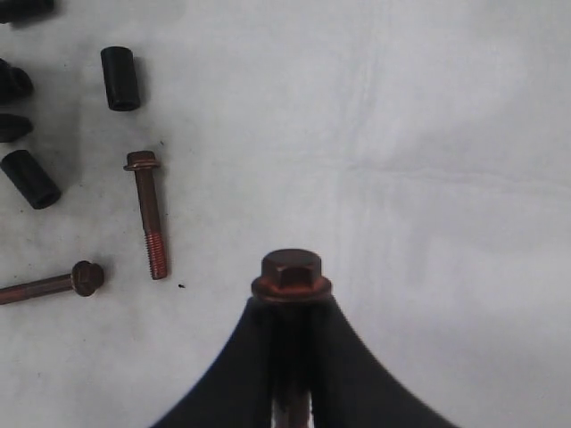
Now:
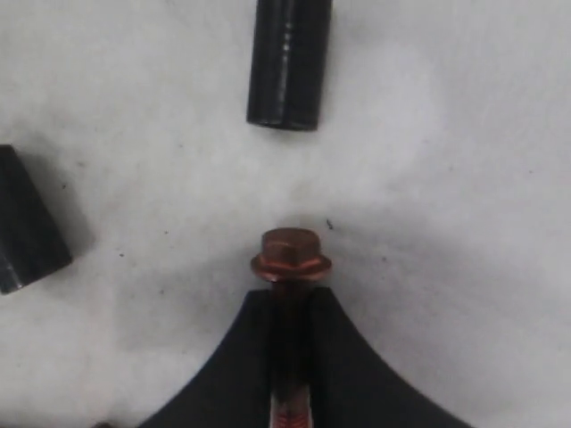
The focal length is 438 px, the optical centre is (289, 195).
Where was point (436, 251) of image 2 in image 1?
[212, 139]
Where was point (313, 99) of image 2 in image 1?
[129, 90]
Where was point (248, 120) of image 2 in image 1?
[110, 108]
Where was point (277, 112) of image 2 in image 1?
[115, 99]
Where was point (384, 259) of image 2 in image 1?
[191, 149]
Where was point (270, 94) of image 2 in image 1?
[111, 93]
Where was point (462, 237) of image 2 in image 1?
[220, 129]
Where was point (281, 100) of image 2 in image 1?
[115, 94]
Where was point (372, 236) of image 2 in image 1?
[183, 142]
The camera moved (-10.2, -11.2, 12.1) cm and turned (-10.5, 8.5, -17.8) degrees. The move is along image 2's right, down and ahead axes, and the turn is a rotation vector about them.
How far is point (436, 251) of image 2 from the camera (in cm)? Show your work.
Same point in image 1: (212, 139)
Lens distortion: small
With the camera's turn undone = (212, 139) rotated by (10.5, -8.5, 17.8) degrees = (174, 18)
Disparity in x = 174 - 436 = -262 px
Pixels from centre = 174 - 289 = -115 px
Depth = (focal length * move right - pixels from centre * move ahead) / disparity = (438 * (-10.2) - (-115) * 12.1) / (-262) = (-4467.6 - (-1391.5)) / (-262) = -3076.1 / (-262) = 11.7 cm
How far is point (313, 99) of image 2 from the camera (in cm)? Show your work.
Same point in image 1: (129, 90)
Lens distortion: small
With the camera's turn undone = (129, 90) rotated by (10.5, -8.5, 17.8) degrees = (96, -72)
Disparity in x = 96 - 313 = -217 px
Pixels from centre = 96 - 289 = -193 px
Depth = (focal length * move right - pixels from centre * move ahead) / disparity = (438 * (-10.2) - (-193) * 12.1) / (-217) = (-4467.6 - (-2335.3)) / (-217) = -2132.3 / (-217) = 9.8 cm
